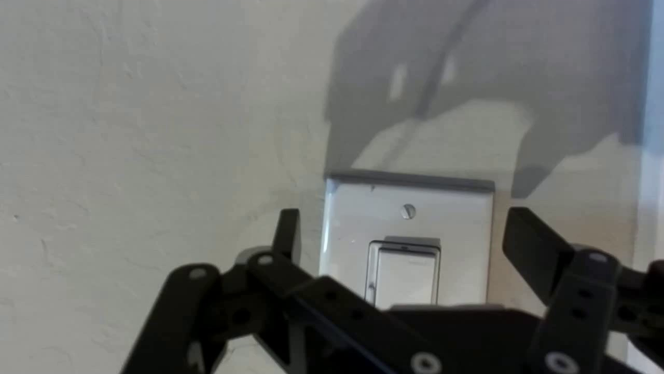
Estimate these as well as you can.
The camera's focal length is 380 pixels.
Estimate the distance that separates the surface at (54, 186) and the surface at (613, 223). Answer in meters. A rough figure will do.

Approximately 0.28 m

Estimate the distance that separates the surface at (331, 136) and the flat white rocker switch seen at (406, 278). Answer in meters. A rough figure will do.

Approximately 0.08 m

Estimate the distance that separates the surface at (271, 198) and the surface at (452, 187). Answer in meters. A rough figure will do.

Approximately 0.09 m

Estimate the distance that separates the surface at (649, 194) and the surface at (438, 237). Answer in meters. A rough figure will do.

Approximately 0.10 m

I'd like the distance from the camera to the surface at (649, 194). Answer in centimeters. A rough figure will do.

Approximately 17 cm

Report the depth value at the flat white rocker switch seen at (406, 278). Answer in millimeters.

Approximately 172 mm

